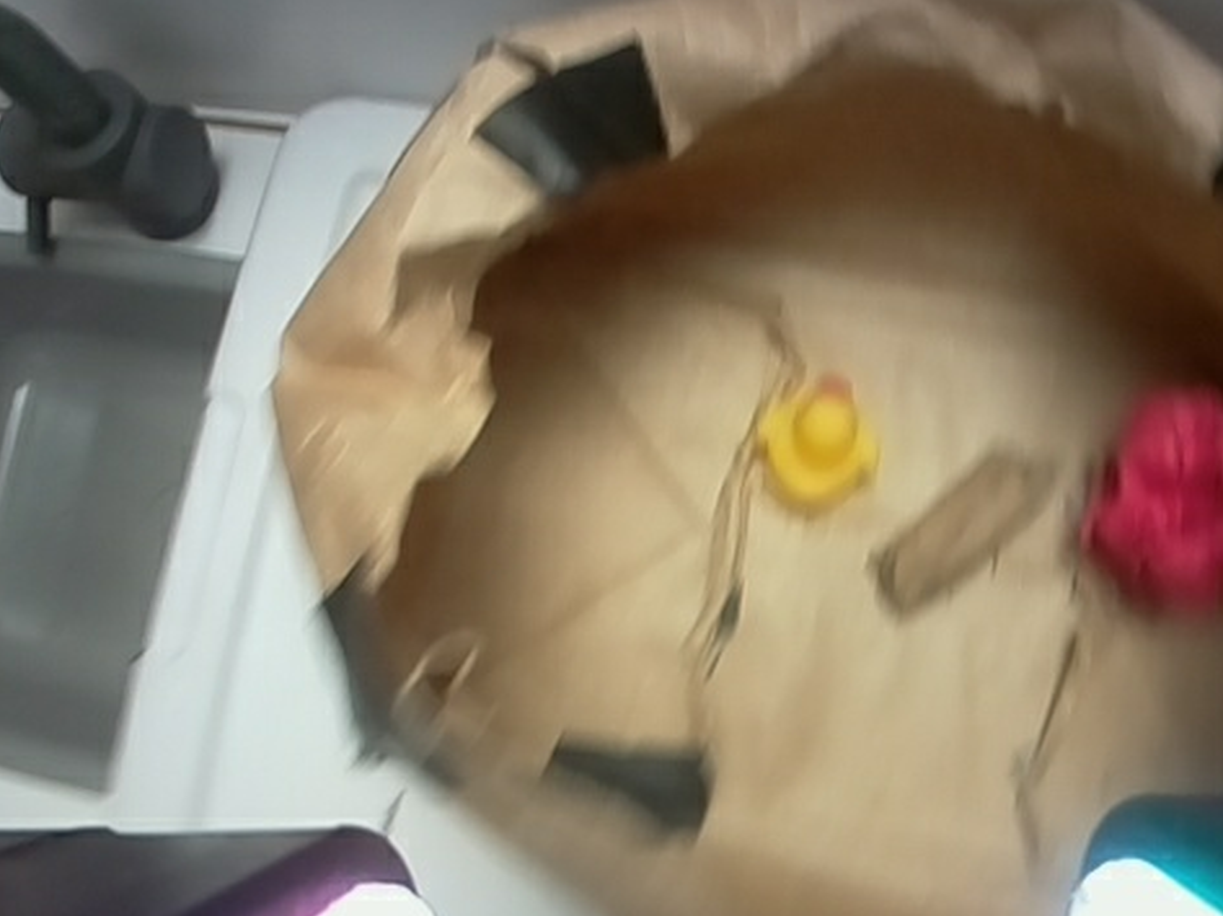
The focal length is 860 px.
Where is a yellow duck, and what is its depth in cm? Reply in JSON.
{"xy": [820, 451], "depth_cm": 23.9}
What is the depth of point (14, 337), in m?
0.308
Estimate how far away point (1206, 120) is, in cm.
16.8
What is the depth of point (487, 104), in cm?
16.2
